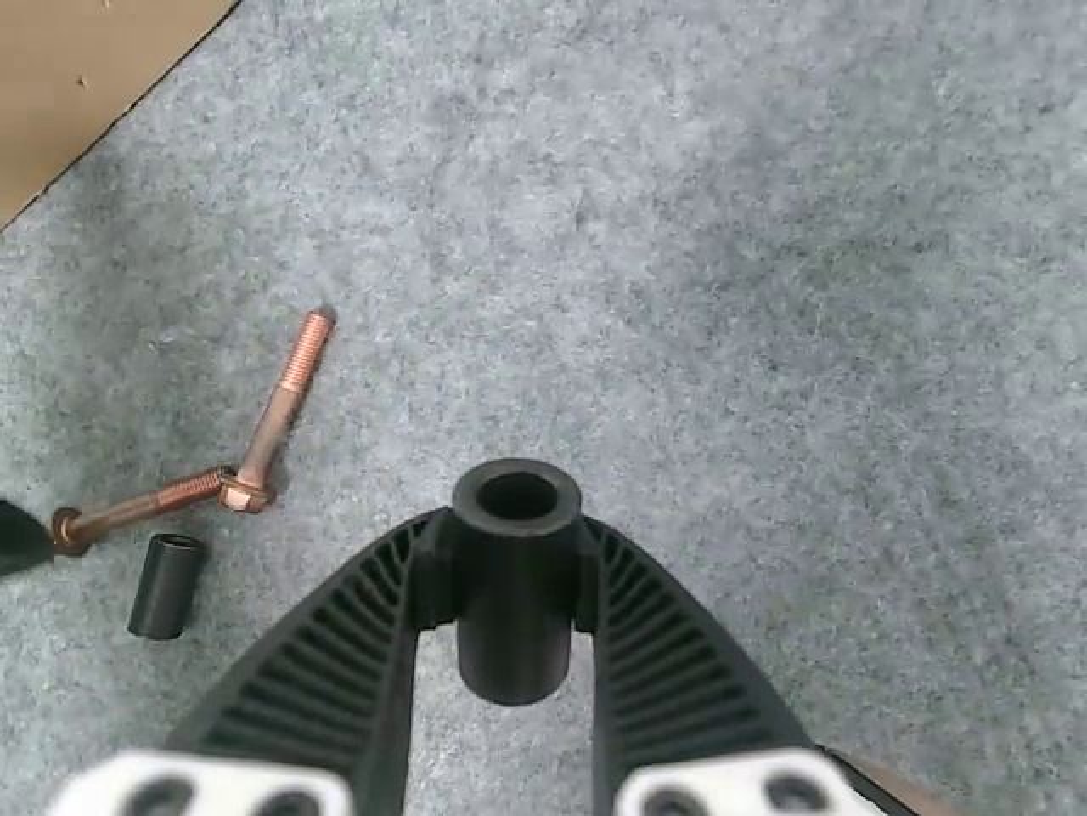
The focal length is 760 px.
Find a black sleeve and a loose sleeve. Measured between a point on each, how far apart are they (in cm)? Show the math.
Black sleeve: at (513, 646), depth ≈ 12.5 cm
Loose sleeve: at (163, 583), depth ≈ 27.1 cm
Offset in the image plane ≈ 13.4 cm
Depth offset = 27.1 - 12.5 = 14.6 cm
Total distance = √(offset in the image plane² + depth offset²) = √(13.4² + 14.6²) = 19.8 cm
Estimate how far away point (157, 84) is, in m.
0.310
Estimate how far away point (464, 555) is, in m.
0.119
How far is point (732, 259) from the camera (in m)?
0.251
